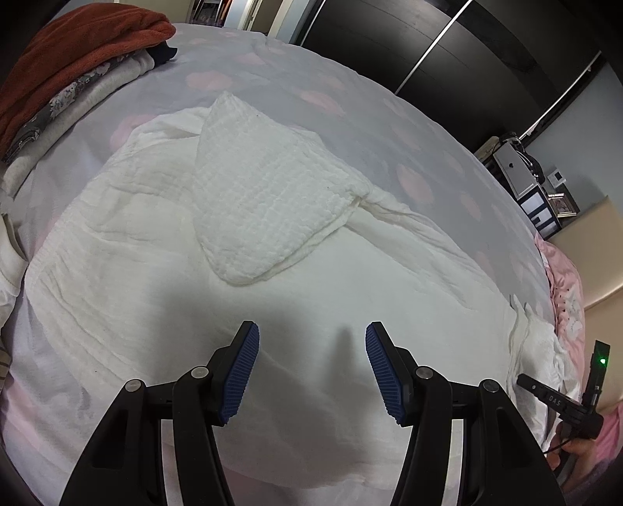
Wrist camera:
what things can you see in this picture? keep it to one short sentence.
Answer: a white cloth on a bed, a pile of folded fabrics, black gripper jaws with blue pads, a hand holding a black device, and a dark glossy wardrobe.
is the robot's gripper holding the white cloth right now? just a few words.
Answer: no, it's not holding it
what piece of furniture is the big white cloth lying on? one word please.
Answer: bed
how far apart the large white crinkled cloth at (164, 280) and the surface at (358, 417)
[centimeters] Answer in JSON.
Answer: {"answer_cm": 15.8}
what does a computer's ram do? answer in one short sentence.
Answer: it temporarily holds the data and programs the computer is using so they can be reached quickly.
